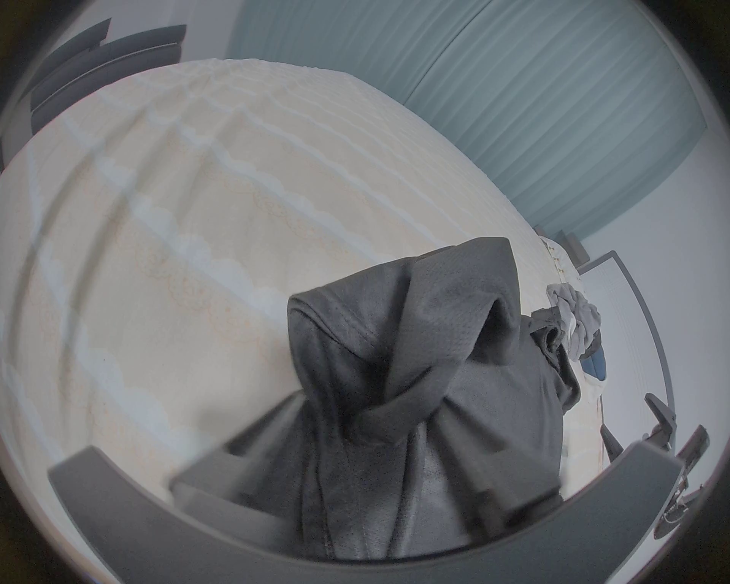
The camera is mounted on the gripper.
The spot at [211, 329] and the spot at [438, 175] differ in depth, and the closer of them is the spot at [211, 329].
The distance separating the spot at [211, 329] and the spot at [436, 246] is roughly twenty centimetres.
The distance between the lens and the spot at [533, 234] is eighty-four centimetres.
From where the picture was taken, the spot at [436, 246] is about twenty centimetres away.
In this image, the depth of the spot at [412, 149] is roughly thirty-four centimetres.
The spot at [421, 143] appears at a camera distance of forty centimetres.
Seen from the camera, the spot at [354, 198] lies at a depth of seventeen centimetres.
